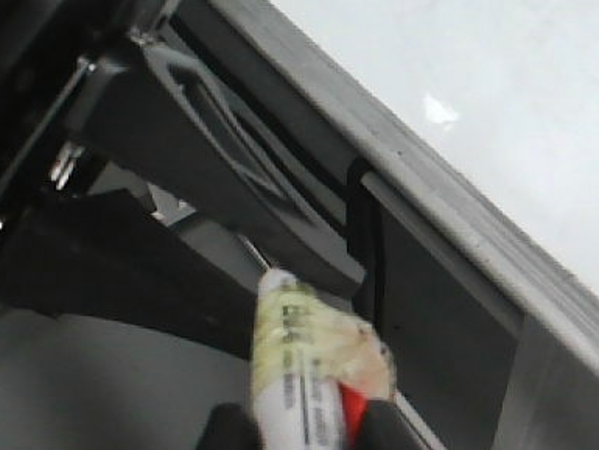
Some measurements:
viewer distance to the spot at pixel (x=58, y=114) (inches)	6.3
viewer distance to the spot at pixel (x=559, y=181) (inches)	10.3
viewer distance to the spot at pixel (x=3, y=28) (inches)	6.0
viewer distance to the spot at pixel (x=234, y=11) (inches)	14.7
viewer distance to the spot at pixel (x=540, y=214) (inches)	10.4
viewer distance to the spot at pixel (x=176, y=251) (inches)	7.4
